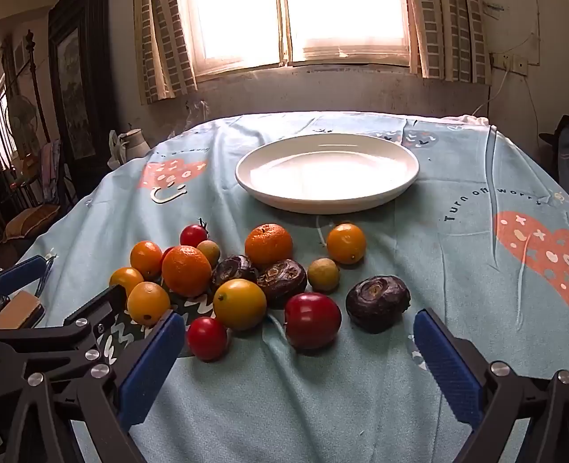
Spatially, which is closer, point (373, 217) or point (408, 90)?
point (373, 217)

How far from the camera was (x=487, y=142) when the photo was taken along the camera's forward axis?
41.0cm

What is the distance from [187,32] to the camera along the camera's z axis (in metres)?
1.044

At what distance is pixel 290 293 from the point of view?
0.208m

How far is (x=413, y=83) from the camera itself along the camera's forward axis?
954 mm

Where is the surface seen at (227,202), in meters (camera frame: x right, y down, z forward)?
(-0.072, -0.036, 0.336)

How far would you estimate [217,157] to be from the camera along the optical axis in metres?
0.461

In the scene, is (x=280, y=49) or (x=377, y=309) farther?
(x=280, y=49)

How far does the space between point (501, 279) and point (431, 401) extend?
0.130 meters

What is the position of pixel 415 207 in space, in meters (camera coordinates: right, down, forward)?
(0.154, -0.029, 0.296)

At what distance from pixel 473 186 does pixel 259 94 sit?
3.682 ft

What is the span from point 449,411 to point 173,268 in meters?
0.233

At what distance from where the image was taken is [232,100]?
1.228 m

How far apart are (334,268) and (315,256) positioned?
0.042m

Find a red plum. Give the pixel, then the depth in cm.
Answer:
(312, 320), 16.7 cm

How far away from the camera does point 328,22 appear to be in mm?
917

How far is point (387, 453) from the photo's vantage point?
106 mm

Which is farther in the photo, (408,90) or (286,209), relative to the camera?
(408,90)

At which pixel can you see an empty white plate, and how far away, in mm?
(327, 173), 392 mm
